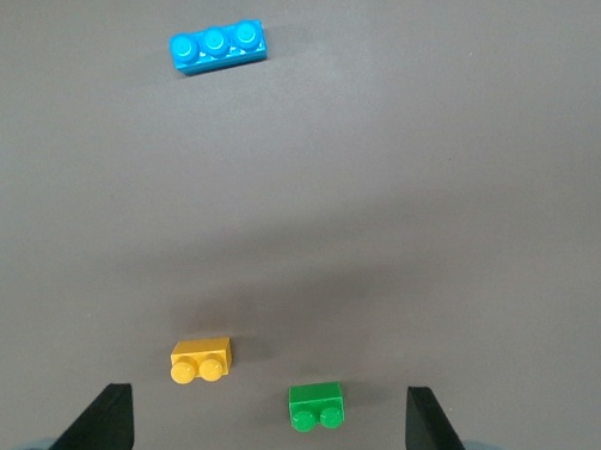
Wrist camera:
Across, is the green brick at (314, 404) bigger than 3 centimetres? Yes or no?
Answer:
yes
